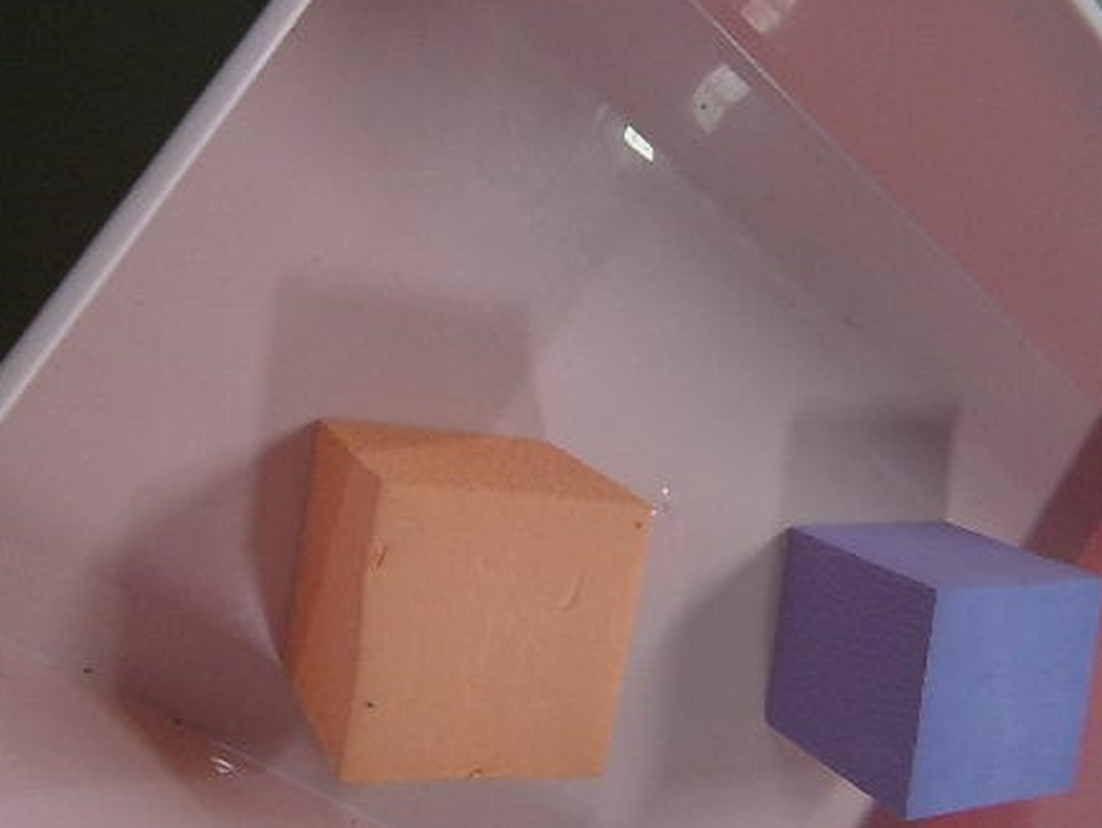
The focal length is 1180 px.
Query: i want the small purple foam cube near (935, 646) where the apparently orange block near (473, 565) is. how far left/right, up/down and forward/back in camera terms? I need it in m.
Result: 0.110 meters left, 0.027 meters up, 0.053 meters back
Query: Is the small purple foam cube near (935, 646) too wide for gripper fingers that max out at 0.2 meters? (Y/N)
Result: N
